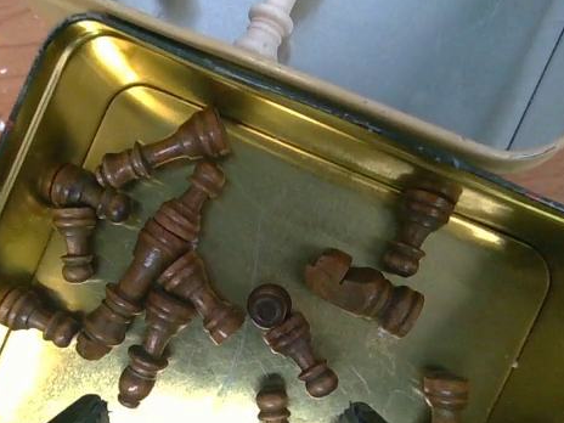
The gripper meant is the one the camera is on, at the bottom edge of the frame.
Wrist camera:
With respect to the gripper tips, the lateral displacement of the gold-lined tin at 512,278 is 9.6cm right.
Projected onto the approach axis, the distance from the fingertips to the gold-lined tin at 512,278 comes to 7.0cm.
